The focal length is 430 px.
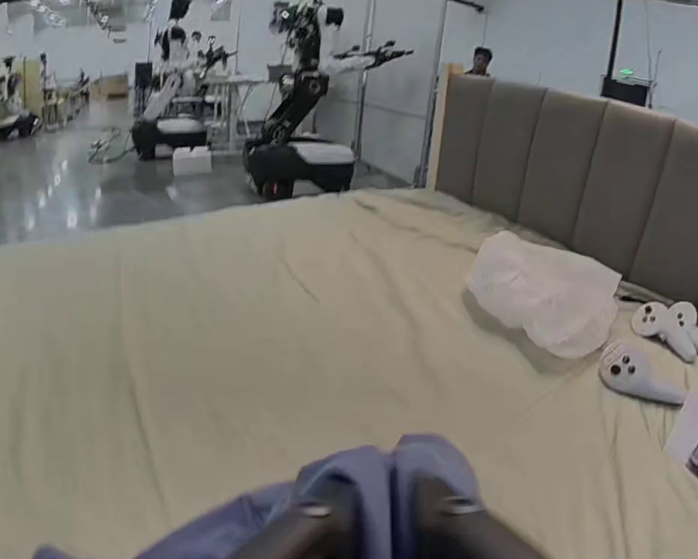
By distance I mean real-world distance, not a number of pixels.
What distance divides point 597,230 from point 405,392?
61.7cm

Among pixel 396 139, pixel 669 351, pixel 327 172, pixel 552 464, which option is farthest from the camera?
pixel 396 139

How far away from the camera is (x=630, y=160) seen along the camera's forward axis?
694 mm

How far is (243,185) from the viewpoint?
297.4 centimetres

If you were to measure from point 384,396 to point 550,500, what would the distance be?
201 millimetres

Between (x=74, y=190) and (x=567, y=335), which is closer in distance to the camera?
(x=567, y=335)

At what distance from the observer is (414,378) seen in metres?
0.470

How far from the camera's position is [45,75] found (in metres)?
5.164

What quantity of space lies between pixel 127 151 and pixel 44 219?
6.248ft

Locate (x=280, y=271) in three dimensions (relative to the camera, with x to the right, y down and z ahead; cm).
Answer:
(-11.1, -1.2, 68.5)

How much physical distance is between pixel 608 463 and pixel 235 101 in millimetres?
4077

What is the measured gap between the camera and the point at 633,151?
2.246 ft

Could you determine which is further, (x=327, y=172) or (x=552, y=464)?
(x=327, y=172)

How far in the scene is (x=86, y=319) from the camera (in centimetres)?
51.7

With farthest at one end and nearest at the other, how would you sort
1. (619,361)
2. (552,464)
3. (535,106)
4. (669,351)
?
(535,106) → (669,351) → (619,361) → (552,464)

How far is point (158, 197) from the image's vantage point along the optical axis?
8.807ft

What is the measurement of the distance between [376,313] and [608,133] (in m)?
0.610

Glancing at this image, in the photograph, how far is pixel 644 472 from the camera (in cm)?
33.8

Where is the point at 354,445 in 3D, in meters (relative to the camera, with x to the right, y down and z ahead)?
(0.004, 0.154, 0.376)

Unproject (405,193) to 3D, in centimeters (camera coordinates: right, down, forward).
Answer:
(15.6, -24.0, 115.6)

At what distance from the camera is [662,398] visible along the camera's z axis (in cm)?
43.3

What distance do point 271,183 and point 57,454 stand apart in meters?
2.383

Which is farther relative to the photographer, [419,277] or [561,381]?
[419,277]
